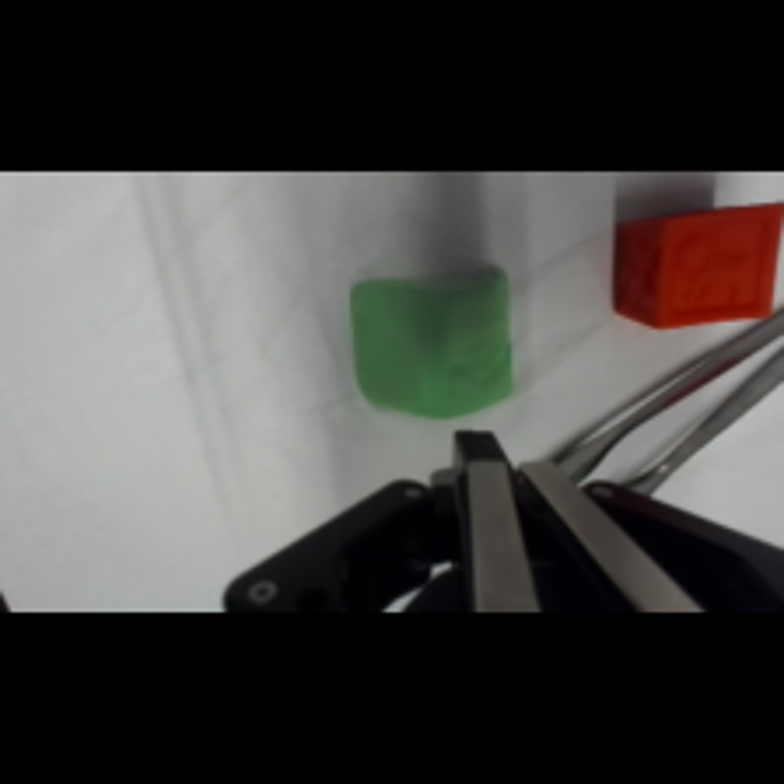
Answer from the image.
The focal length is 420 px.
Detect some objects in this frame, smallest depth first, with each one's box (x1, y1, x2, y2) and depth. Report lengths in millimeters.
red block: [616, 203, 784, 329], 211 mm
green block: [350, 270, 514, 420], 235 mm
metal utensil: [626, 350, 784, 497], 272 mm
metal utensil: [556, 312, 784, 483], 282 mm

